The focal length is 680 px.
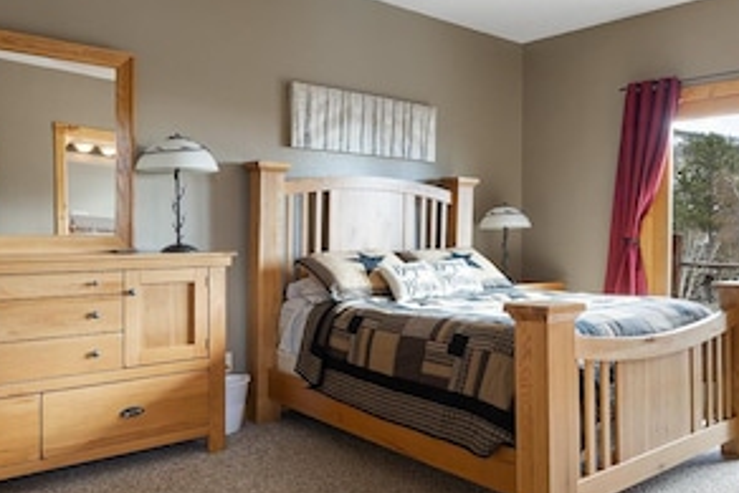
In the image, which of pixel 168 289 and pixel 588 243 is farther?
pixel 588 243

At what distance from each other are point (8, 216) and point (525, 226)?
122 inches

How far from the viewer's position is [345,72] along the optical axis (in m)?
4.39

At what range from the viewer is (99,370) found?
10.2 ft

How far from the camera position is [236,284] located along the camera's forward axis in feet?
13.1

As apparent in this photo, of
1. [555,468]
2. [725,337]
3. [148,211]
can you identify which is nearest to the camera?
[555,468]

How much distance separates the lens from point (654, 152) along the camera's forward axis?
4.35 m

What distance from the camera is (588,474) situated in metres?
2.35

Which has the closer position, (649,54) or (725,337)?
(725,337)

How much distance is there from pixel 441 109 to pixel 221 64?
165 cm

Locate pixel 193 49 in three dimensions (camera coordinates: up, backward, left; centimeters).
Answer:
(106, -383, 91)

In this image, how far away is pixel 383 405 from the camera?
2987mm

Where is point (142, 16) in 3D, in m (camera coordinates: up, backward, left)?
(1.17, -3.67, 1.12)

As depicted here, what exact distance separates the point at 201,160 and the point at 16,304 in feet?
3.46

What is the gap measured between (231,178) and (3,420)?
1668 millimetres

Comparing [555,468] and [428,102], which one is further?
[428,102]

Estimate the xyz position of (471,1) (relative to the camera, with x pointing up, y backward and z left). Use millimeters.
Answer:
(1613, -4461, -697)

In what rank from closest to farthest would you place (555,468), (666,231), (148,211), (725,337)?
(555,468) < (725,337) < (148,211) < (666,231)

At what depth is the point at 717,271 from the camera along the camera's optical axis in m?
4.20

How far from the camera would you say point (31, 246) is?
3.33m

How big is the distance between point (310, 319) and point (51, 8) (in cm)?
191

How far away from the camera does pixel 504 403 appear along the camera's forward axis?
7.81ft

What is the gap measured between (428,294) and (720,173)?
6.97 feet
